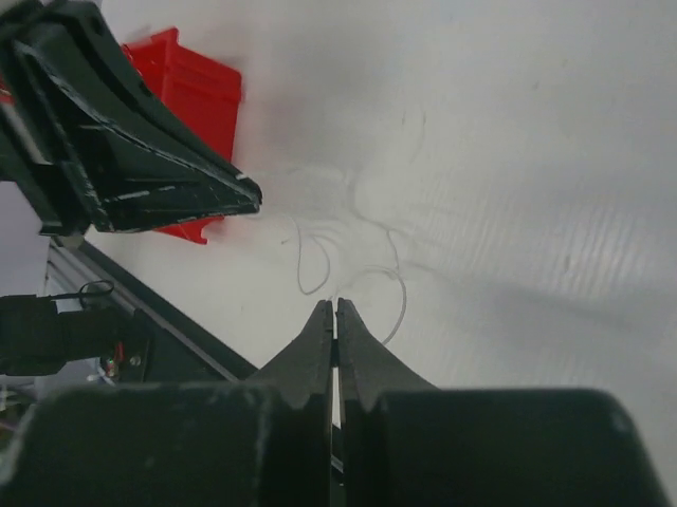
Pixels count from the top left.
depth reading for pixel (128, 318)	0.524m
closest to lens, pixel (640, 68) or pixel (340, 195)	pixel (640, 68)
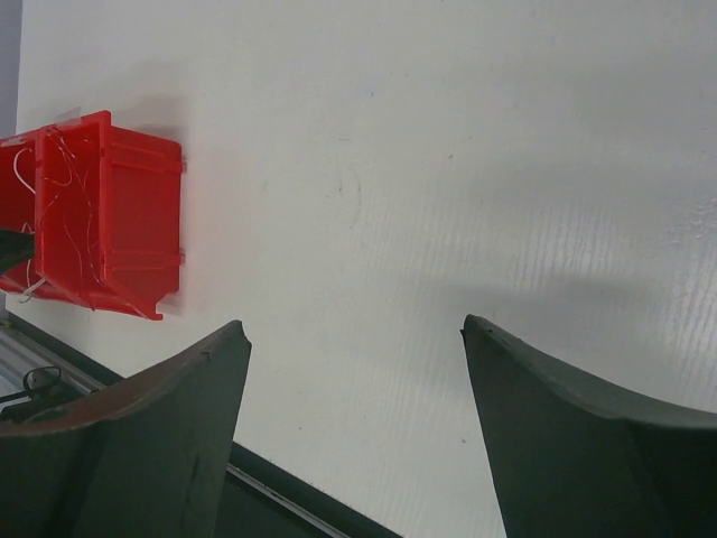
depth reading for pixel (626, 355)	0.226m
closest to lens, pixel (123, 288) or pixel (511, 365)	pixel (511, 365)
